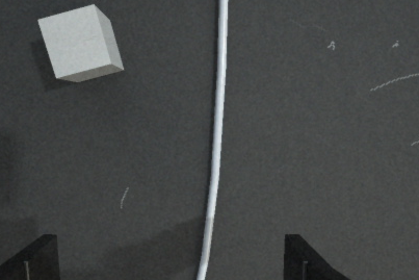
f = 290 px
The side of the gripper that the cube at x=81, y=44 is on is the left.
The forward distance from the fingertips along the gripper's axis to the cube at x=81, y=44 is 19 millimeters.
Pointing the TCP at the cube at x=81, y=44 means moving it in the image up.
